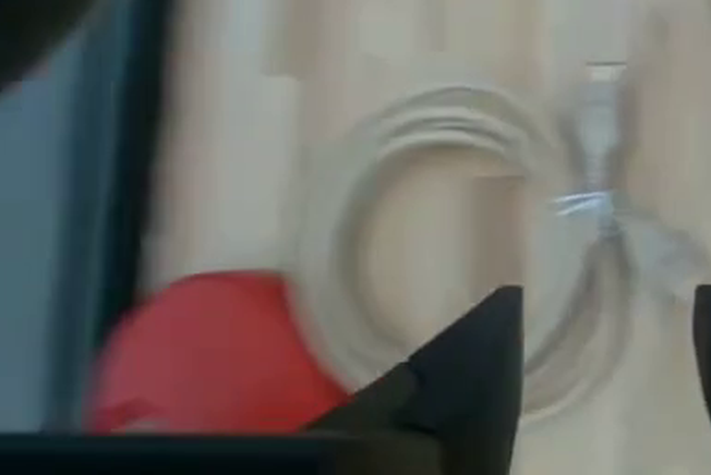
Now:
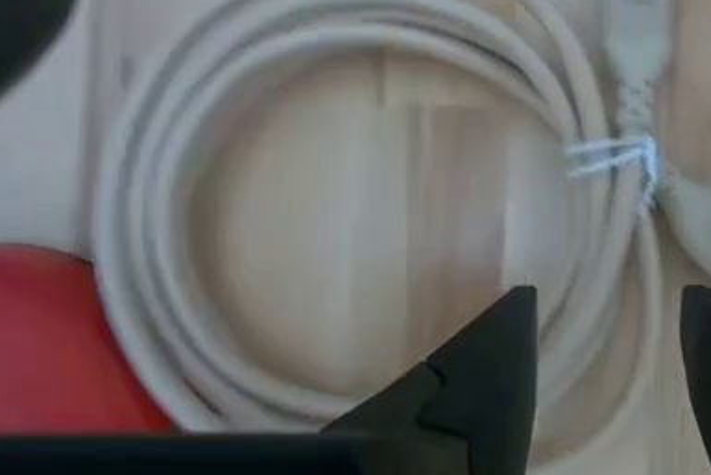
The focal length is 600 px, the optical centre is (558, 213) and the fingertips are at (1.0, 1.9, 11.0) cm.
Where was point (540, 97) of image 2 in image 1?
[535, 169]
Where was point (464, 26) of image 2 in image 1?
[488, 128]
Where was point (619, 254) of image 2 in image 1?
[580, 267]
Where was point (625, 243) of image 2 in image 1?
[584, 260]
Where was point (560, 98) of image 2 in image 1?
[546, 169]
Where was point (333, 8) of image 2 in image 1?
[419, 122]
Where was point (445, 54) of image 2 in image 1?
[479, 146]
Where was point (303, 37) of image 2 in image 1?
[404, 140]
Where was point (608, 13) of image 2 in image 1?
[580, 113]
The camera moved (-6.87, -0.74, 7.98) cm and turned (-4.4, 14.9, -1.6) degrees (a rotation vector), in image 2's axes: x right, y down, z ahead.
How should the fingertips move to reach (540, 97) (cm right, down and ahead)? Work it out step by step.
Match in image 1: (535, 169)
Lens distortion: small
Without the rotation = (535, 169) rotated by (4.4, -14.9, 1.6) degrees = (374, 116)
Disparity in x = 374 - 540 = -166 px
Pixels from centre = 374 - 558 = -184 px
Depth = (focal length × move right - pixels from centre × move ahead) / disparity = (600 × (-6.87) - (-184) × 7.98) / (-166) = (-4122 - (-1468.32)) / (-166) = -2653.68 / (-166) = 16.0 cm
Right of the camera = (x - centre x) × depth / focal length = (540 - 558) × 16.0 / 600 = -0.5 cm
Down from the camera = (y - centre y) × depth / focal length = (97 - 213) × 16.0 / 600 = -3.1 cm
From the fingertips = (right, down, depth) - fingertips = (-0.5, -3.1, 16.0) - (1.0, 1.9, 11.0) = (-1.5, -5.0, 5.0) cm
Between the fingers? no
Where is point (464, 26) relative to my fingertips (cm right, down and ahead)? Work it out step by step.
Match in image 1: (488, 128)
Lens distortion: small
Without the rotation = (488, 128) rotated by (4.4, -14.9, 1.6) degrees = (322, 68)
Disparity in x = 322 - 464 = -142 px
Pixels from centre = 322 - 558 = -236 px
Depth = (focal length × move right - pixels from centre × move ahead) / disparity = (600 × (-6.87) - (-236) × 7.98) / (-142) = (-4122 - (-1883.28)) / (-142) = -2238.72 / (-142) = 15.8 cm
Right of the camera = (x - centre x) × depth / focal length = (464 - 558) × 15.8 / 600 = -2.5 cm
Down from the camera = (y - centre y) × depth / focal length = (26 - 213) × 15.8 / 600 = -4.9 cm
From the fingertips = (right, down, depth) - fingertips = (-2.5, -4.9, 15.8) - (1.0, 1.9, 11.0) = (-3.5, -6.8, 4.8) cm
Between the fingers? no
